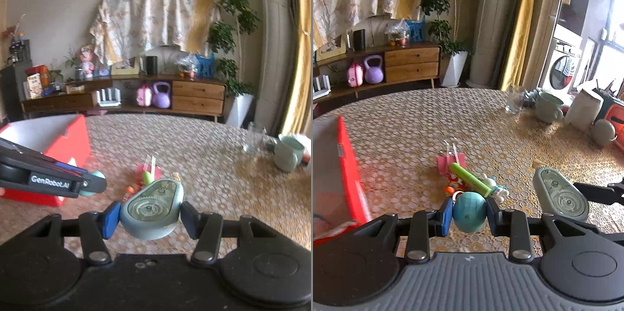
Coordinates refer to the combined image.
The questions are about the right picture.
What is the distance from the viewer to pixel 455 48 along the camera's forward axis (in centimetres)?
146.1

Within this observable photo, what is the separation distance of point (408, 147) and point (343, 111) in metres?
0.292

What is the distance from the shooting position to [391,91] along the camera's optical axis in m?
1.574

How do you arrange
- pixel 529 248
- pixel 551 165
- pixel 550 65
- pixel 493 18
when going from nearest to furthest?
pixel 529 248, pixel 551 165, pixel 493 18, pixel 550 65

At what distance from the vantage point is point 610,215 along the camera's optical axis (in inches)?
11.19

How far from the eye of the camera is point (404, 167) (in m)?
0.315

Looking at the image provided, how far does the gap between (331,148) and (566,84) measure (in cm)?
251.0

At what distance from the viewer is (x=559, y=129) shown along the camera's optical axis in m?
0.504

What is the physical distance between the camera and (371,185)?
0.899 feet

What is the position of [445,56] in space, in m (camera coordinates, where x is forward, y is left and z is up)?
(1.489, 0.216, 0.920)

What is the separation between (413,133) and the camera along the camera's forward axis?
392 millimetres

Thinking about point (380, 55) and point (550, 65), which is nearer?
point (380, 55)

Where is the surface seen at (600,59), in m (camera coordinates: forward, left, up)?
(1.999, -2.108, 1.558)

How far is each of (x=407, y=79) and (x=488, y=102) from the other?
47.69 inches

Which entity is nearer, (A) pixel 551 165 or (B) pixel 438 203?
(B) pixel 438 203

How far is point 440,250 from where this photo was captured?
21.6 centimetres

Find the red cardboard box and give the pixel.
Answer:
(349, 167)

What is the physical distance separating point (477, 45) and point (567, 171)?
5.416ft

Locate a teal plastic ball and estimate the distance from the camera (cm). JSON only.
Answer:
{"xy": [469, 211], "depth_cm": 13.9}
